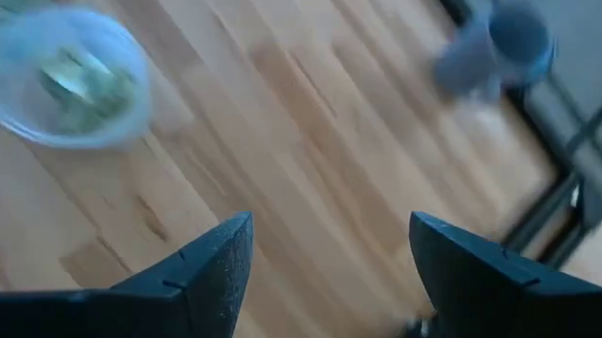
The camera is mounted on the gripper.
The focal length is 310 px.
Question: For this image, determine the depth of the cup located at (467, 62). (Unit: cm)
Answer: 35.1 centimetres

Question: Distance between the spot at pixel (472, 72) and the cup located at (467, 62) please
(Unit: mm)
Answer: 12 millimetres

